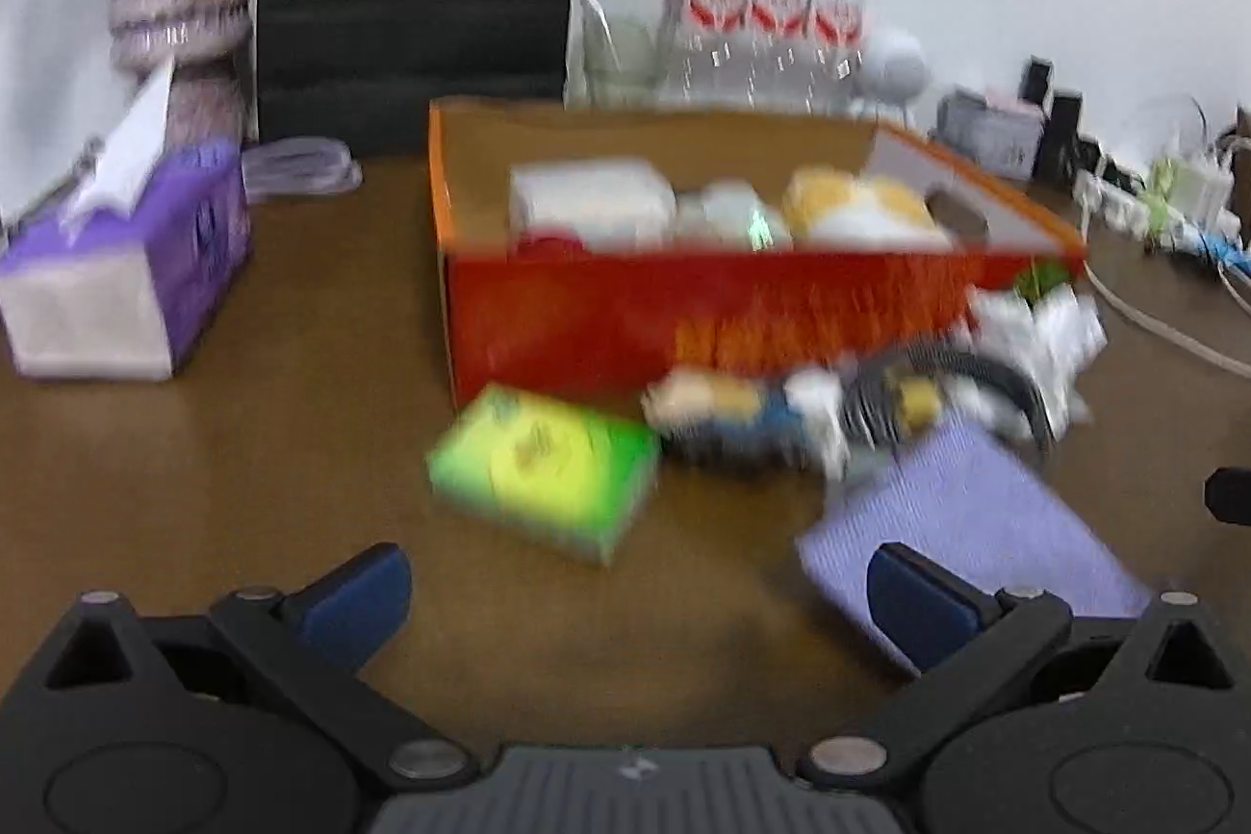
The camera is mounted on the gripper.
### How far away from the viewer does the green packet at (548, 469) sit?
Its depth is about 23.3 centimeters.

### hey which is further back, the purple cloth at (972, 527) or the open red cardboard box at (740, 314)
That's the open red cardboard box.

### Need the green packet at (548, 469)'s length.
around 7.2 centimeters

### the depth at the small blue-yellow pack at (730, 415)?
Maybe 26.9 centimeters.

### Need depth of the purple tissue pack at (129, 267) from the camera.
24.8 centimeters from the camera.

